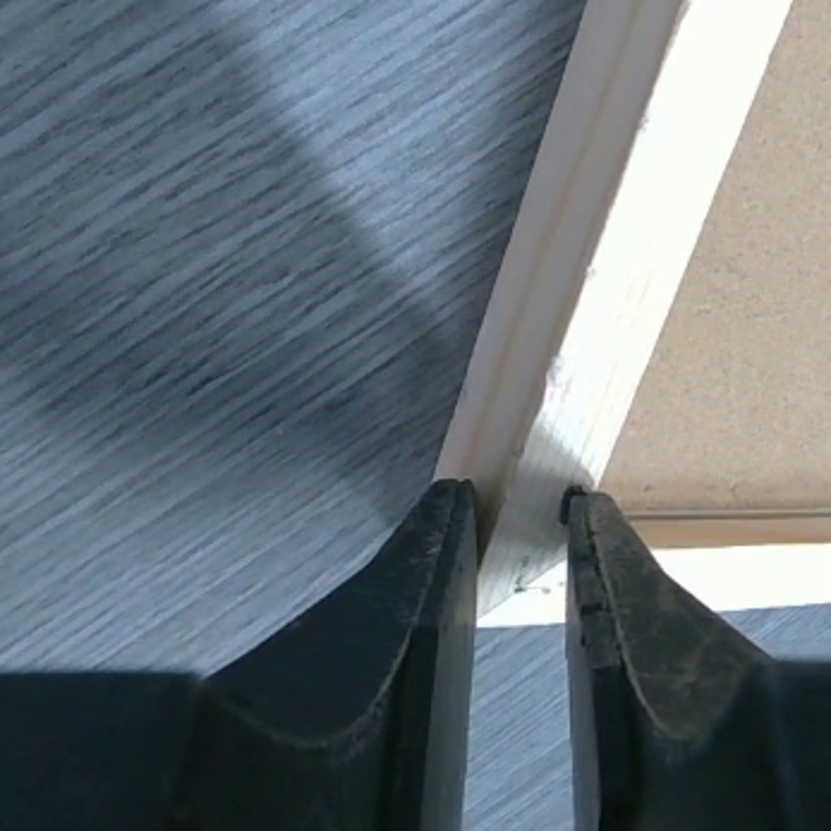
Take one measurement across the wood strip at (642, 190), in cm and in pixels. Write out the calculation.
Physical size ≈ 2.3 cm
Edges: (542, 151), (705, 215)
Size in pixels = √((705 - 542)² + (215 - 151)²) = 175 px
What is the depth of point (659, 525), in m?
0.172
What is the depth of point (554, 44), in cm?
13.2
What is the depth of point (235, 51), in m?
0.116
